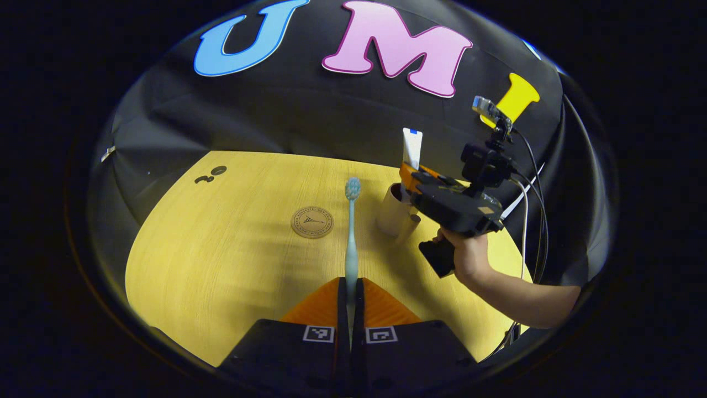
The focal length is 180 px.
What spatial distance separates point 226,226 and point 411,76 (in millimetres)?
583

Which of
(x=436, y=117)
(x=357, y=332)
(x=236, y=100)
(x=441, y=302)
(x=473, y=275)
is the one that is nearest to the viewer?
(x=357, y=332)

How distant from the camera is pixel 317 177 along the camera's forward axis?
492 mm

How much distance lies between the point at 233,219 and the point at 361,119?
17.00 inches

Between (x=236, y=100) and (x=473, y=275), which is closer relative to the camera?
(x=473, y=275)

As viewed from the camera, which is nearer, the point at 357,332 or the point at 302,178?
the point at 357,332

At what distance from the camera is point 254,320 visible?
0.173 metres

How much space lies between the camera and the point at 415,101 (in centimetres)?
38.8

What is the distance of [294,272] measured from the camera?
0.856 feet

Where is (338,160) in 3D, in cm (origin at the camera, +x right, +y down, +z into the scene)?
(-5.1, -16.9, 59.6)

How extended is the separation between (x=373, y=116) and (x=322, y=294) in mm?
486

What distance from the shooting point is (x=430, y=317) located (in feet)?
0.762

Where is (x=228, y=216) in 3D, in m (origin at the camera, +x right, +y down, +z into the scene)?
(-0.266, 0.033, 0.312)

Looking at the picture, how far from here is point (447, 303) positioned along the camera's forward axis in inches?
10.13

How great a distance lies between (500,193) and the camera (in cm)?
65.9

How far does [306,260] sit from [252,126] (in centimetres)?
45.6

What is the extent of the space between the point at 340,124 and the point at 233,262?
1.517 feet

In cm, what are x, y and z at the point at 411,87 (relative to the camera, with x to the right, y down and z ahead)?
(15.2, -34.5, 35.0)

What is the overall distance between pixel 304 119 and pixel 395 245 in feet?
1.432

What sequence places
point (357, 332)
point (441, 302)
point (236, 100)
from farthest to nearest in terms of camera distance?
1. point (236, 100)
2. point (441, 302)
3. point (357, 332)

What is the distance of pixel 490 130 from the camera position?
43.1 centimetres

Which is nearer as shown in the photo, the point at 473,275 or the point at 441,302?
the point at 473,275

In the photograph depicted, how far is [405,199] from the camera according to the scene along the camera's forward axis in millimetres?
319
